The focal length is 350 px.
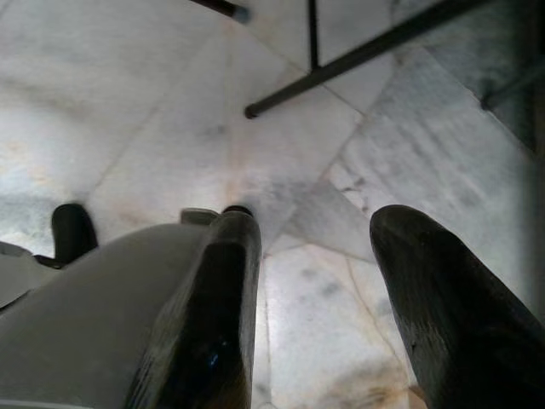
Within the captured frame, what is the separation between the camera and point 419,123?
648mm

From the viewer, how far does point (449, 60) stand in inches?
25.45

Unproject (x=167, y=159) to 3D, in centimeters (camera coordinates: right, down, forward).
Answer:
(-18.9, -7.2, 62.3)

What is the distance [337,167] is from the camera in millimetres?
645

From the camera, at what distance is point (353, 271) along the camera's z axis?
25.70 inches

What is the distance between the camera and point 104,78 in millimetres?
602

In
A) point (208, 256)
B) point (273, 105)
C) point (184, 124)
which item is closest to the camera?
point (208, 256)

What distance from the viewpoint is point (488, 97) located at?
649 mm

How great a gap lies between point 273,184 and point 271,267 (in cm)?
15.6

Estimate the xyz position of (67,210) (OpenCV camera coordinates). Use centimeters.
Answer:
(-36.5, 2.0, 61.5)

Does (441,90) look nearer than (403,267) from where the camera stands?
No

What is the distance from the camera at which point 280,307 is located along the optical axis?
649mm

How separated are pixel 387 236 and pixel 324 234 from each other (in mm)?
564

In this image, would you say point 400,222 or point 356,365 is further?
point 356,365

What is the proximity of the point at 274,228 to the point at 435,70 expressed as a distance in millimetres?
424

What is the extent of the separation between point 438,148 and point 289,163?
28.6 cm

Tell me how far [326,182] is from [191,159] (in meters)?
0.252

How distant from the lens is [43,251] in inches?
24.47

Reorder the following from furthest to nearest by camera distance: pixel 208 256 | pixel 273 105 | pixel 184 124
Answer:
pixel 184 124 > pixel 273 105 > pixel 208 256

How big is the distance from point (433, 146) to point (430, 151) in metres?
0.011

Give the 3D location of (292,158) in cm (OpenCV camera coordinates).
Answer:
(3.7, -7.5, 63.6)

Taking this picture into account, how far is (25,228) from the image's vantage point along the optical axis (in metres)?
0.618
